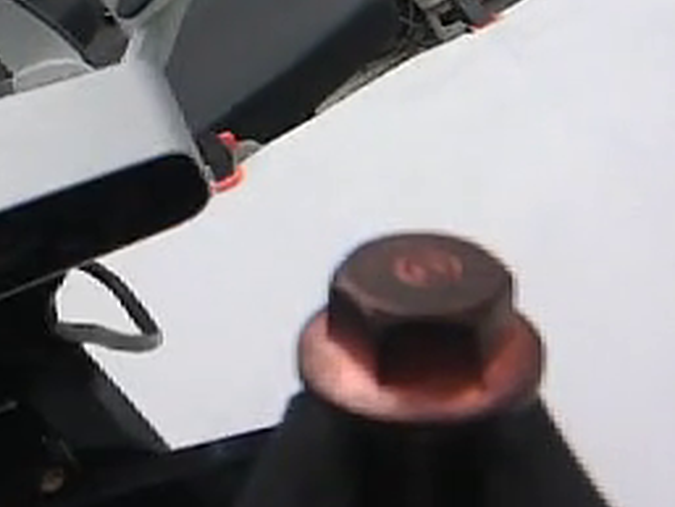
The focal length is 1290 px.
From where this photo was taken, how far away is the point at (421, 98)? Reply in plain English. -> 26.7 in from the camera.
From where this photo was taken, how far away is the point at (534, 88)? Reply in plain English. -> 24.6 in from the camera.
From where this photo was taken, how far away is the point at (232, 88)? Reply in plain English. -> 63.6 in from the camera.
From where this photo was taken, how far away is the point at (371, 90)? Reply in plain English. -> 28.0 in from the camera.
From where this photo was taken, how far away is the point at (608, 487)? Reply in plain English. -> 16.1 in from the camera.
